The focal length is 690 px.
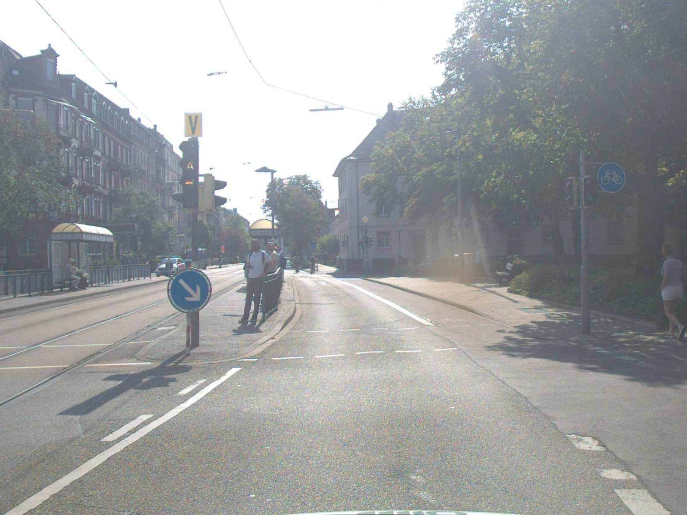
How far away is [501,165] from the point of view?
68.2 ft

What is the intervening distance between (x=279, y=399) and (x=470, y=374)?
269 cm

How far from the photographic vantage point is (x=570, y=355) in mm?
10209

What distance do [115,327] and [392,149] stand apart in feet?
142

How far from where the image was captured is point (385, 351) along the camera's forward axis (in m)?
11.2

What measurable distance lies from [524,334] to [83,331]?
9.36 metres

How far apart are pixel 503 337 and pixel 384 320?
433 centimetres

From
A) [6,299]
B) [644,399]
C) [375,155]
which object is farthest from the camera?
[375,155]

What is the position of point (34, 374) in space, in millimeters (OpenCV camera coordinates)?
(-4082, 1472, 9393)

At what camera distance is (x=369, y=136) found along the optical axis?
228ft

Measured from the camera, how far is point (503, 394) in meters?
7.56

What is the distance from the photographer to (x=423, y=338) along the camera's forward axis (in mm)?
13241

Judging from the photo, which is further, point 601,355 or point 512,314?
point 512,314

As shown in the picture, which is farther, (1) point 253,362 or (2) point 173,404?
(1) point 253,362

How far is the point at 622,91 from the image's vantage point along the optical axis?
16765 mm

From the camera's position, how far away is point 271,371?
952 centimetres

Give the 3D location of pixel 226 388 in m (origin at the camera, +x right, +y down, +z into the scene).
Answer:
(-1.36, 1.46, 8.18)

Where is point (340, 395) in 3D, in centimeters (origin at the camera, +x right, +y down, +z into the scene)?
(-3, 146, 772)

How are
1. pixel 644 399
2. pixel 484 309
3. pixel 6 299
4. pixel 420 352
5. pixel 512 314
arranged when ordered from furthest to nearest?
pixel 6 299
pixel 484 309
pixel 512 314
pixel 420 352
pixel 644 399

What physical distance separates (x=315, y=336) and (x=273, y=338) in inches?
35.1

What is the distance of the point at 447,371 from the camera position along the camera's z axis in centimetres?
923

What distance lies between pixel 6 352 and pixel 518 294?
15.9 meters

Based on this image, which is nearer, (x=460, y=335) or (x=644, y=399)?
(x=644, y=399)
